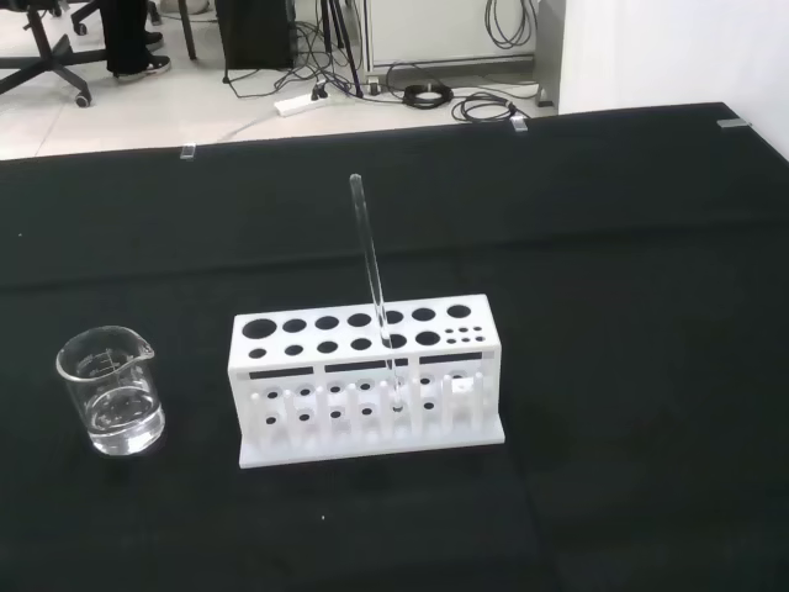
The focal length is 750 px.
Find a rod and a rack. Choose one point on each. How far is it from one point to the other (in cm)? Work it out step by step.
Rod: at (371, 264), depth ~ 58.6 cm
Rack: at (248, 413), depth ~ 64.4 cm
Difference across the image ~ 16.5 cm
Depth difference = 64.4 - 58.6 = 5.8 cm
Distance = sqrt(difference across the image**2 + depth difference**2) = sqrt(16.5**2 + 5.8**2) = 17.5 cm
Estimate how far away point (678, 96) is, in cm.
135.5
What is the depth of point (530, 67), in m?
3.169
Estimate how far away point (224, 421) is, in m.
0.691
